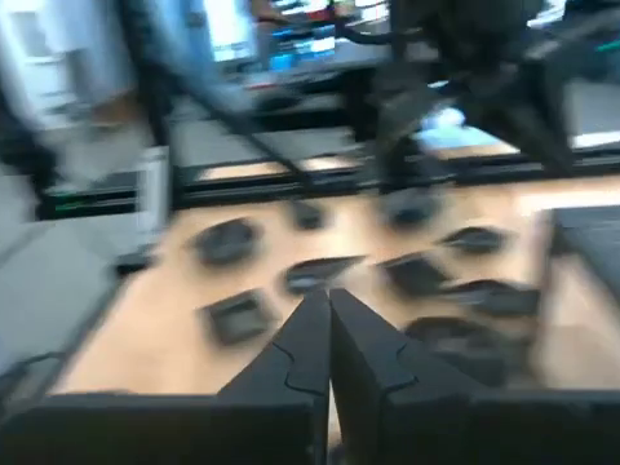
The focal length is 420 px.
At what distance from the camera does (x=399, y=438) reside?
0.188ft

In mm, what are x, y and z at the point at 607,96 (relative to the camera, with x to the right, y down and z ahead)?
(2506, -1149, 3640)

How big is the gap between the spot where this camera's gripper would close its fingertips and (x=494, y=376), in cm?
25.1

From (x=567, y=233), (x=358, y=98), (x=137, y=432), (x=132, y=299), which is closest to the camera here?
(x=137, y=432)

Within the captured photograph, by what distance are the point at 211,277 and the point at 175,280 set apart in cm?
4.5

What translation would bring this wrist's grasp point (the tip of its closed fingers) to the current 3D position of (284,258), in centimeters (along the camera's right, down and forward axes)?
(-3.7, 1.3, 40.7)

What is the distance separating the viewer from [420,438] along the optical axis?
5.1cm

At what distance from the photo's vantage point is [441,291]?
420 millimetres

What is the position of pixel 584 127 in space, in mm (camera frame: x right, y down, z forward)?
(1939, -745, 3047)

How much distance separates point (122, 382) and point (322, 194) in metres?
0.398

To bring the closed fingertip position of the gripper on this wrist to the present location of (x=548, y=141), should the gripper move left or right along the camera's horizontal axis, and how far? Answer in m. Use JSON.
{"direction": "right", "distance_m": 0.152}

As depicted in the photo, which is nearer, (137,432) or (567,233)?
(137,432)

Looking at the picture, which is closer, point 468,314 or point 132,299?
point 468,314

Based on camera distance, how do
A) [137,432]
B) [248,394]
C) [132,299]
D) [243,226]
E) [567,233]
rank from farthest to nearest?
[243,226]
[132,299]
[567,233]
[248,394]
[137,432]

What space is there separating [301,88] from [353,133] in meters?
0.179

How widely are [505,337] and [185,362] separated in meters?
0.274

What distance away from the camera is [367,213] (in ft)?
1.947

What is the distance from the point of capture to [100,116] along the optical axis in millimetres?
4683

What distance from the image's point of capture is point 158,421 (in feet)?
0.112

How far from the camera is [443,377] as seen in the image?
64mm

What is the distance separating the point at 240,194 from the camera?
0.670 meters

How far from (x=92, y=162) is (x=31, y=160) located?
3506mm

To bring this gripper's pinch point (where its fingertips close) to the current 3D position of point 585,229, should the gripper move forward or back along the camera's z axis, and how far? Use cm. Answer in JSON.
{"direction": "forward", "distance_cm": 14.5}

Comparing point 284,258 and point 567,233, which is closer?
point 567,233

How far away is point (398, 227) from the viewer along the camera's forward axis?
1.807 feet

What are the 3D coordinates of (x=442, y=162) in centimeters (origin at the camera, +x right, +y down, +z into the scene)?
(20.9, -11.1, 67.5)

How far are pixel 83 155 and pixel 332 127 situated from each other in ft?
12.365
